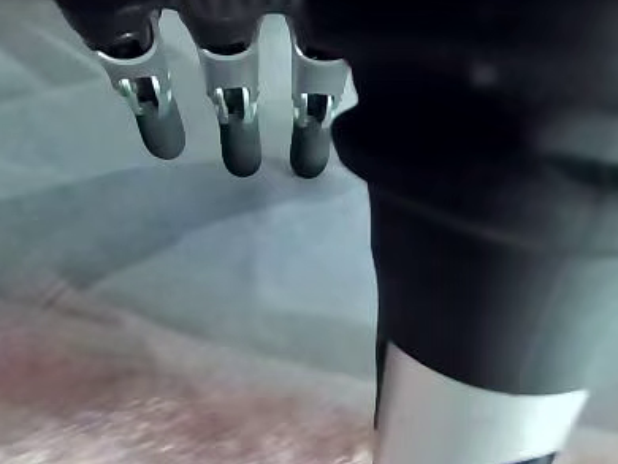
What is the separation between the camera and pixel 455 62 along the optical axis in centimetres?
4.8

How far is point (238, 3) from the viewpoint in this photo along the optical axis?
6.8 centimetres

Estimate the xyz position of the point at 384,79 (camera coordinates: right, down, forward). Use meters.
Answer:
(0.009, -0.017, 0.054)

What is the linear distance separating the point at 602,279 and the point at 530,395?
0.66 inches

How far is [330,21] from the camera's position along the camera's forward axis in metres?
0.06

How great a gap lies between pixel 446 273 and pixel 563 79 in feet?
0.08

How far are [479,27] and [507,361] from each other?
0.04 meters

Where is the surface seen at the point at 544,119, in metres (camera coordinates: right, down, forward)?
(0.024, -0.011, 0.047)

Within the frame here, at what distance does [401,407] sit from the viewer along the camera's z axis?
66mm

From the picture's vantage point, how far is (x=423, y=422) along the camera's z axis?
0.06 m

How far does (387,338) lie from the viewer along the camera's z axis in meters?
0.07

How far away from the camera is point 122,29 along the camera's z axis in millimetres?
92

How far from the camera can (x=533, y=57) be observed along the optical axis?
45mm

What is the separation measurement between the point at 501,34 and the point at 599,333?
3.6 cm

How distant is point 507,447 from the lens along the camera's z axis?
6.1 cm

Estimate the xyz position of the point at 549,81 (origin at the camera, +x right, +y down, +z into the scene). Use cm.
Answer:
(2.3, -1.5, 4.5)
